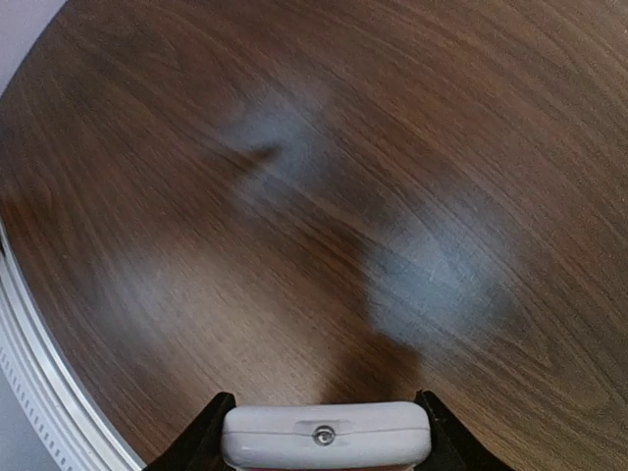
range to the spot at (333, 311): 19.2cm.
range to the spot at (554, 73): 17.9cm.
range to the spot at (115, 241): 23.0cm.
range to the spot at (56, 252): 24.6cm.
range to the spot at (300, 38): 21.9cm.
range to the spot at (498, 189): 18.1cm.
